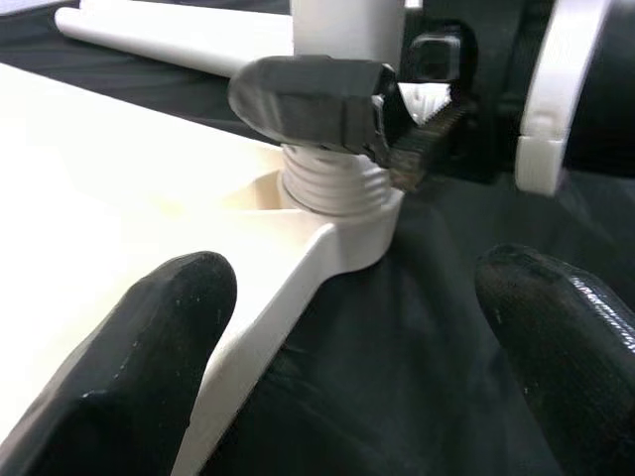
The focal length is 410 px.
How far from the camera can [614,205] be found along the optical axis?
8.26 inches

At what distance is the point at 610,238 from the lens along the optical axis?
194 mm

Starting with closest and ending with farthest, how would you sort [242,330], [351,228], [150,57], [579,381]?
[579,381] → [242,330] → [351,228] → [150,57]

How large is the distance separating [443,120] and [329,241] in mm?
74

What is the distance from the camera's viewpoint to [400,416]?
0.136 metres

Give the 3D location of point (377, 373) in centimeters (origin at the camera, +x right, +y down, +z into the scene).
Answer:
(2.0, 4.9, 14.6)

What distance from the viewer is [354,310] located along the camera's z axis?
165 millimetres

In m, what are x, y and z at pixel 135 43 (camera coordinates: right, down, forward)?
(-0.153, -0.159, 0.328)

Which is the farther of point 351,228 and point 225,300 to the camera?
point 351,228

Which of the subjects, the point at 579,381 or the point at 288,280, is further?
the point at 288,280

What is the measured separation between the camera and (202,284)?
0.081 m

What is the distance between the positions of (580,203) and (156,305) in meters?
0.218

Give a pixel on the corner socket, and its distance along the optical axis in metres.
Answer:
[337,193], 0.158 metres

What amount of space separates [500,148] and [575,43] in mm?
28

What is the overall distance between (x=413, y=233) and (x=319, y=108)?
0.104 meters

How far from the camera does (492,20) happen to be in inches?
3.76

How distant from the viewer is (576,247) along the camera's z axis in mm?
189

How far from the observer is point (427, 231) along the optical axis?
197 millimetres
